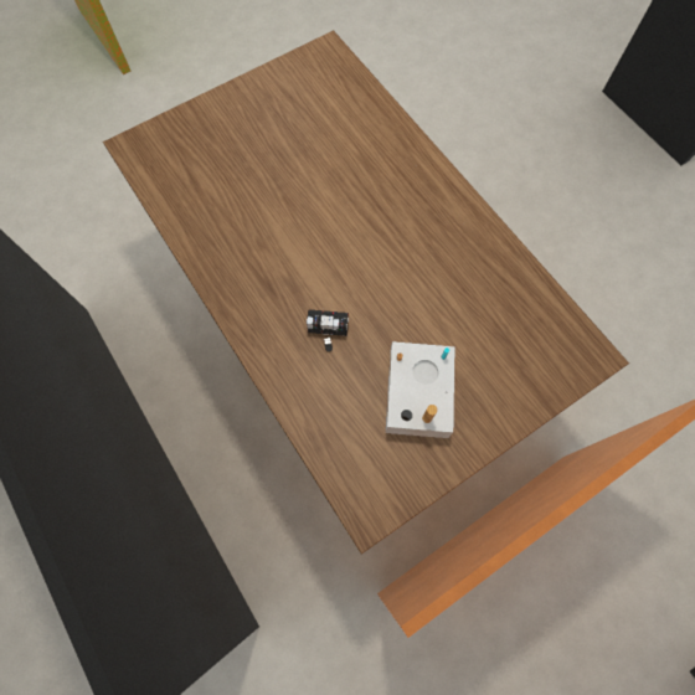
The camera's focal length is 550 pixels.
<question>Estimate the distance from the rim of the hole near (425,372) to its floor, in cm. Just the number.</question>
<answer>1.2</answer>
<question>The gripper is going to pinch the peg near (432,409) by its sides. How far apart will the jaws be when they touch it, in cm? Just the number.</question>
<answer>2.0</answer>
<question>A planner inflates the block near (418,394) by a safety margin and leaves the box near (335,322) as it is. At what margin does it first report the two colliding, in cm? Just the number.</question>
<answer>9.8</answer>
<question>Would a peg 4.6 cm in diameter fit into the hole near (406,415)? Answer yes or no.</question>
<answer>no</answer>
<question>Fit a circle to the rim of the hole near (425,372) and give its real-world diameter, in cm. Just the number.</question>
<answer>5.2</answer>
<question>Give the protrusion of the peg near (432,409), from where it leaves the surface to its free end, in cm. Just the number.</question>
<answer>7.0</answer>
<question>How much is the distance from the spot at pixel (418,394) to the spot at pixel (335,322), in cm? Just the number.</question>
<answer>22.7</answer>
